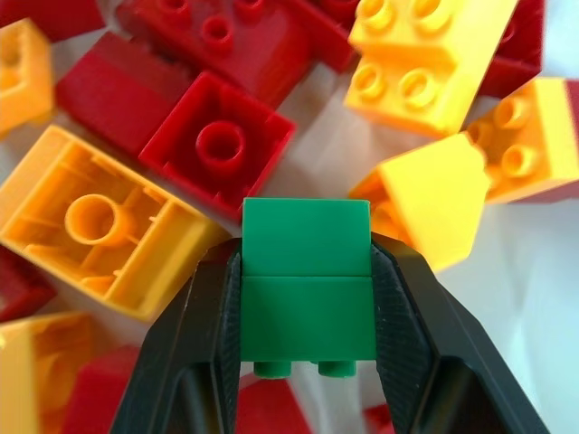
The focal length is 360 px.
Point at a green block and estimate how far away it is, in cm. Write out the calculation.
Location: (294, 237)
Endpoints: (242, 237), (369, 237)
Size in pixels = 369 − 242 = 127 px
Real size ≈ 3.1 cm
Distance = focal length × real size / size in pixels = 360 × 3.1 / 127 = 8.8 cm
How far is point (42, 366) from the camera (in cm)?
8.6
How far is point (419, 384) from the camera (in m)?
0.06
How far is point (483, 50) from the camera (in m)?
0.09
